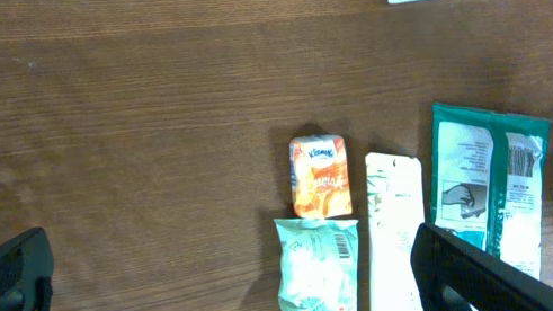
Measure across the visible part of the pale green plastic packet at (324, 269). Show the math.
Real span ≈ 7.0 cm
Endpoints: (282, 269), (356, 269)
Span in the image = 356 − 282 = 74 px
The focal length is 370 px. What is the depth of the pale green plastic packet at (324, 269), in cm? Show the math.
Depth = focal length × real span / span in the image = 370 × 7.0 / 74 = 35.0 cm
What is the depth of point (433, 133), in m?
0.40
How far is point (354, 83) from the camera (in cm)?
39.6
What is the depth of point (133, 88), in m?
0.36
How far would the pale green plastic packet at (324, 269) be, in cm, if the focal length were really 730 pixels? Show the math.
Depth = focal length × real span / span in the image = 730 × 7.0 / 74 = 69.1 cm
